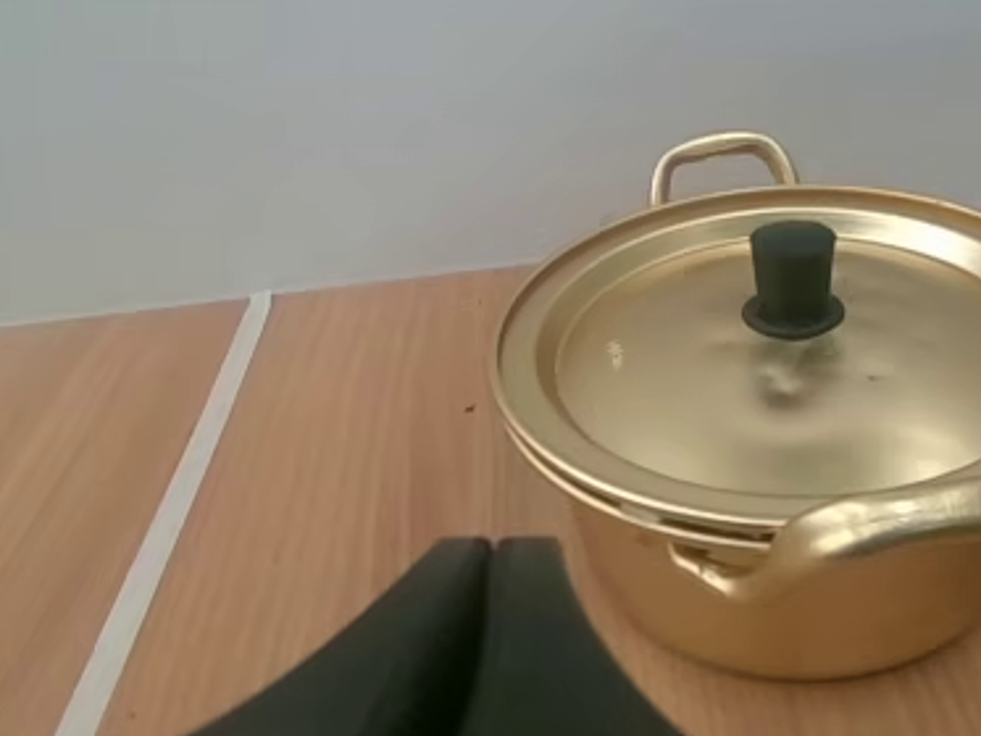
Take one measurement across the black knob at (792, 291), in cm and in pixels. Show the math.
Physical size ≈ 3.2 cm
Opposite edges: (792, 222), (792, 340)
Size in pixels = 340 - 222 = 118 px
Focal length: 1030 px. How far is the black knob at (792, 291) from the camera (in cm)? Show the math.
Distance from the camera = focal length × physical size / size in pixels = 1030 × 3.2 / 118 = 27.9 cm
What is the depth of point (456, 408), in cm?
40.3
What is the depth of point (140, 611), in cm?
32.1
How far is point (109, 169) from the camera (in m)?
0.460
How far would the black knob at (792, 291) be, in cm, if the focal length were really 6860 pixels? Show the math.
Distance from the camera = focal length × physical size / size in pixels = 6860 × 3.2 / 118 = 186.0 cm
